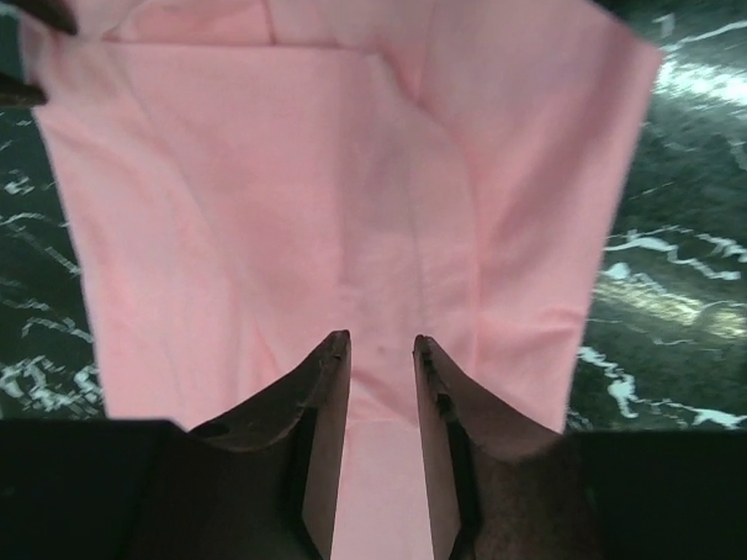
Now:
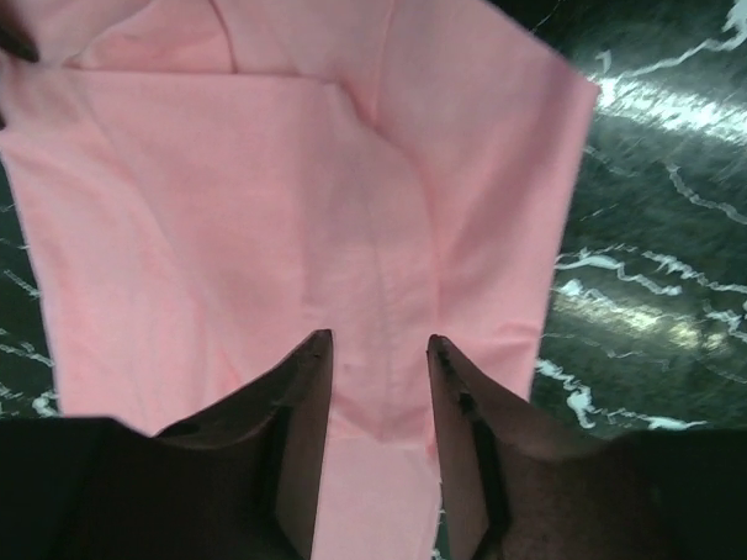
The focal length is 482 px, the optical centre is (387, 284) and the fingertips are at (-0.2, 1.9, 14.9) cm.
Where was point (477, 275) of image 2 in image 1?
[520, 258]
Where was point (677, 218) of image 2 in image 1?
[738, 197]
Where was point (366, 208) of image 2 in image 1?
[406, 187]
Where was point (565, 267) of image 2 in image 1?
[612, 248]
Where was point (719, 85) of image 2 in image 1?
out of view
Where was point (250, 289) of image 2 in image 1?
[286, 268]
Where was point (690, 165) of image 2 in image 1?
out of view
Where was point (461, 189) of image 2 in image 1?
[507, 167]
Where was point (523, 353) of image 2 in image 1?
[565, 340]
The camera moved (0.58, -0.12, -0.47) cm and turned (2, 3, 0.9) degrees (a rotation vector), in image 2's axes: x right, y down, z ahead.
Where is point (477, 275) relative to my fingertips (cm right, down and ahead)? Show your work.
In image 1: (520, 258)
Lens distortion: small
Without the rotation = (520, 258) rotated by (-2, -3, -0.9) degrees = (493, 273)
Disparity in x = 493 - 477 = 16 px
Pixels from centre = 493 - 387 = 106 px
Depth = (focal length * move right - pixels from centre * move ahead) / disparity = (482 * 0.58 - 106 * (-0.47)) / 16 = (279.56 - (-49.82)) / 16 = 329.38 / 16 = 20.6 cm
Right of the camera = (x - centre x) * depth / focal length = (477 - 387) * 20.6 / 482 = 3.8 cm
Down from the camera = (y - centre y) * depth / focal length = (275 - 284) * 20.6 / 482 = -0.4 cm
Offset = (right, down, depth) - fingertips = (3.8, -0.4, 20.6) - (-0.2, 1.9, 14.9) = (4.0, -2.3, 5.7) cm
Is that point where the fingertips would close? no
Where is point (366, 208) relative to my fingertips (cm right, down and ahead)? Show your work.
In image 1: (406, 187)
Lens distortion: small
Without the rotation = (406, 187) rotated by (-2, -3, -0.9) degrees = (379, 204)
Disparity in x = 379 - 366 = 13 px
Pixels from centre = 379 - 387 = -8 px
Depth = (focal length * move right - pixels from centre * move ahead) / disparity = (482 * 0.58 - (-8) * (-0.47)) / 13 = (279.56 - 3.76) / 13 = 275.8 / 13 = 21.2 cm
Right of the camera = (x - centre x) * depth / focal length = (366 - 387) * 21.2 / 482 = -0.9 cm
Down from the camera = (y - centre y) * depth / focal length = (208 - 284) * 21.2 / 482 = -3.3 cm
Offset = (right, down, depth) - fingertips = (-0.9, -3.3, 21.2) - (-0.2, 1.9, 14.9) = (-0.7, -5.2, 6.3) cm
Is that point where the fingertips would close? no
